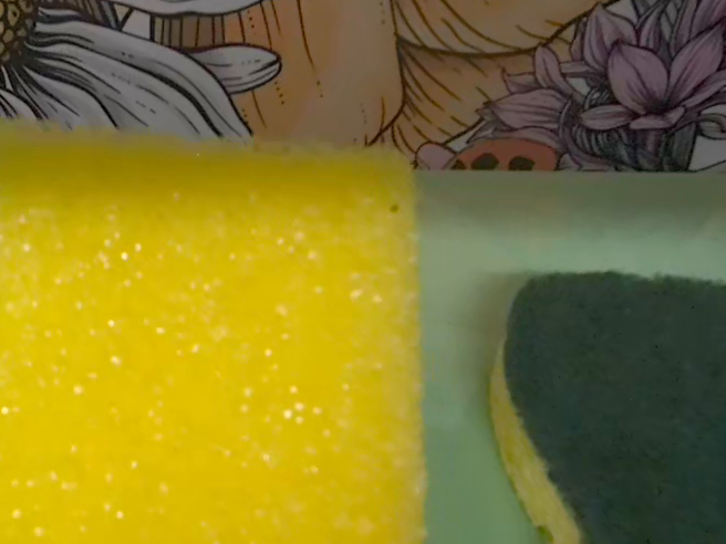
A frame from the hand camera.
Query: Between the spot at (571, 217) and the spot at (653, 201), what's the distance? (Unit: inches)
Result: Approximately 1.2 inches.
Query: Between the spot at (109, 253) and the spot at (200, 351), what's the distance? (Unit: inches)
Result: Approximately 0.7 inches.
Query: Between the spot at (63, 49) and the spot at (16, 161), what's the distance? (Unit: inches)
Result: Approximately 10.6 inches.
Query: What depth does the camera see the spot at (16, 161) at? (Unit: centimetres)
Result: Approximately 10.4 centimetres.
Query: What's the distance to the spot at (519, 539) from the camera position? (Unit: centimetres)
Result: Approximately 17.8 centimetres.
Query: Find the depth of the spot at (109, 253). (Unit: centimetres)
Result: Approximately 10.2 centimetres.
